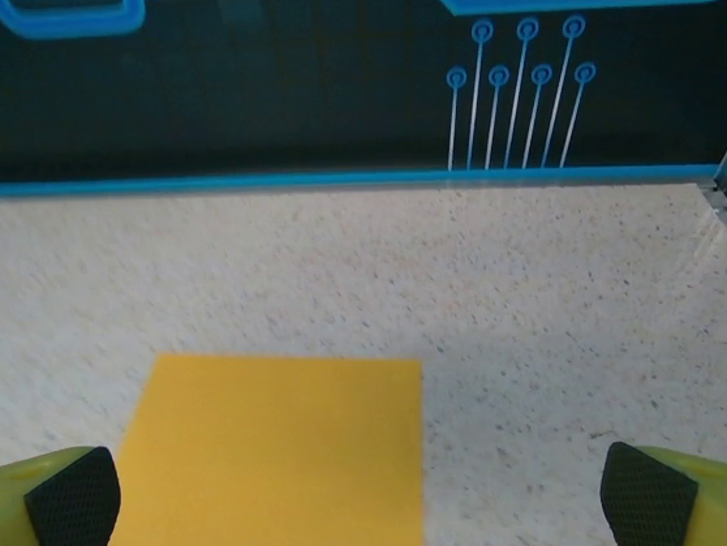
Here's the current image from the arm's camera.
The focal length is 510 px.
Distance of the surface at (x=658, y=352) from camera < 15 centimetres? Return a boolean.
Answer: False
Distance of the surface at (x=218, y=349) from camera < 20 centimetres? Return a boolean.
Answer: False
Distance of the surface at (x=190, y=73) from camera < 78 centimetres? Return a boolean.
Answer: True
